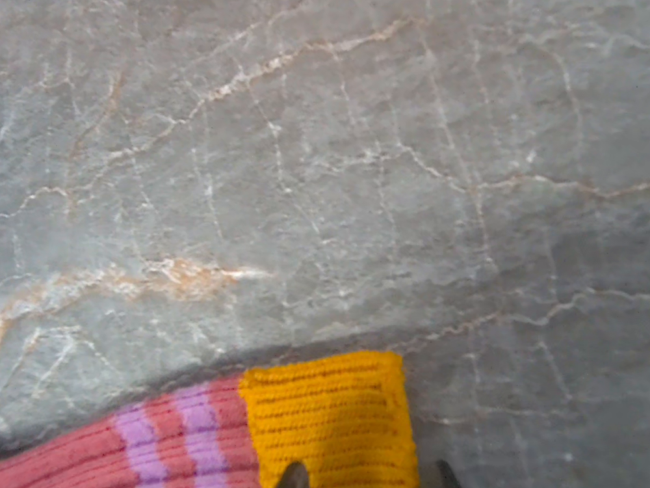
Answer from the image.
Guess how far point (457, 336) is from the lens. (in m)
Around 0.101 m.
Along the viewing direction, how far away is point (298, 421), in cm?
Roughly 10.2 cm.
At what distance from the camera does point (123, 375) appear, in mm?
The depth is 133 mm.
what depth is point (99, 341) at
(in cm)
13.7 cm, roughly.
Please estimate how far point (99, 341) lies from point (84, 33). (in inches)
I get 3.5 in.
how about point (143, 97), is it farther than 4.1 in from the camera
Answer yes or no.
Yes
